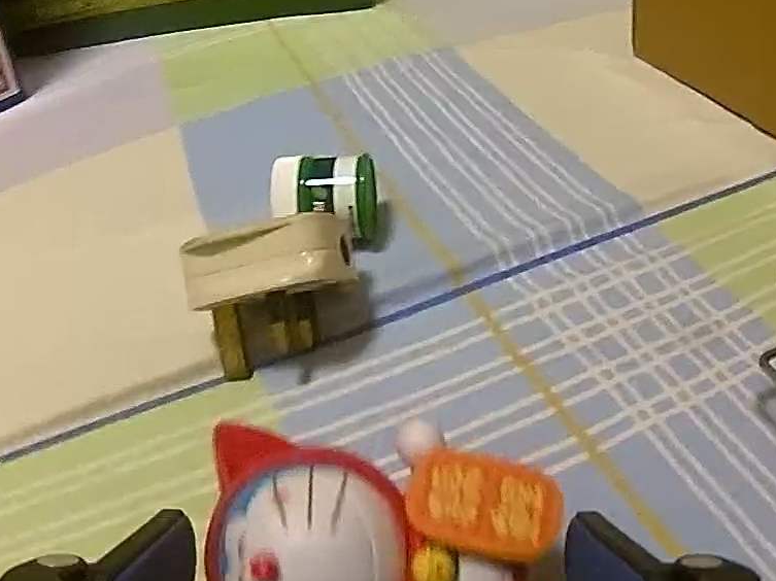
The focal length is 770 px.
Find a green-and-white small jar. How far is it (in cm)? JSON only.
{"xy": [307, 183], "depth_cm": 25.5}
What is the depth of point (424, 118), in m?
0.335
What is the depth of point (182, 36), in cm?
45.3
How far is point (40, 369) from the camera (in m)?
0.245
